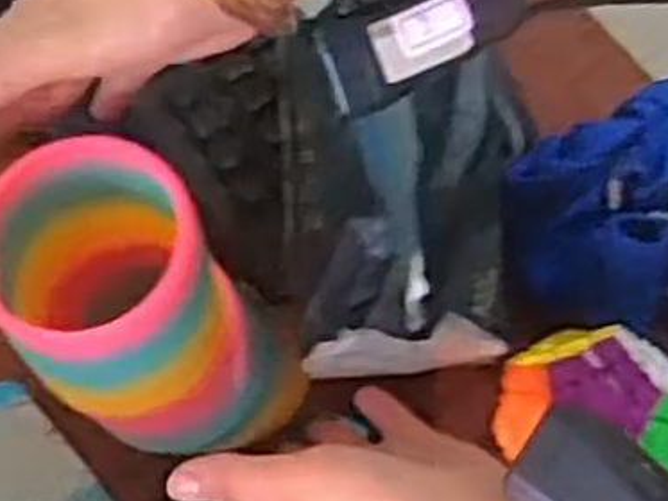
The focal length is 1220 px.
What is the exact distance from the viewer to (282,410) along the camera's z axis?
0.568m

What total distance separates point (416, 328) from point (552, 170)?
0.358 ft

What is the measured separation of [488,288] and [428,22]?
158 millimetres

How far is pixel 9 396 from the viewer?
0.589 meters

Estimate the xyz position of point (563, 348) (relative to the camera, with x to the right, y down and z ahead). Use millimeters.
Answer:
(98, 42, 518)

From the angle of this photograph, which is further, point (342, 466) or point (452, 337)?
point (452, 337)

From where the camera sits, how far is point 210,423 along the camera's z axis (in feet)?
1.780

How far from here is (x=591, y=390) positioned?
501 mm

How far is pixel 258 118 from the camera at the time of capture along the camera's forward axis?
22.57 inches

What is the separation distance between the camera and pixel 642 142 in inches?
21.26

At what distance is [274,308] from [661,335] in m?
0.184

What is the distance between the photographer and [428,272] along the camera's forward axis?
19.00 inches

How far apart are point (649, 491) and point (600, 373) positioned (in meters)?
0.169

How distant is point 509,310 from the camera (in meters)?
0.535

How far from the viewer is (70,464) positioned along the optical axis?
1.914ft

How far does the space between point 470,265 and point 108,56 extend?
18.5 cm

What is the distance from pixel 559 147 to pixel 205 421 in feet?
0.656

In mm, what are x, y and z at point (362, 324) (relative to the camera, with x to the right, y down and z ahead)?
(12, 30, 498)

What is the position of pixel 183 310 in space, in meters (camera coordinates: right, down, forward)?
(-0.056, 0.023, 0.471)
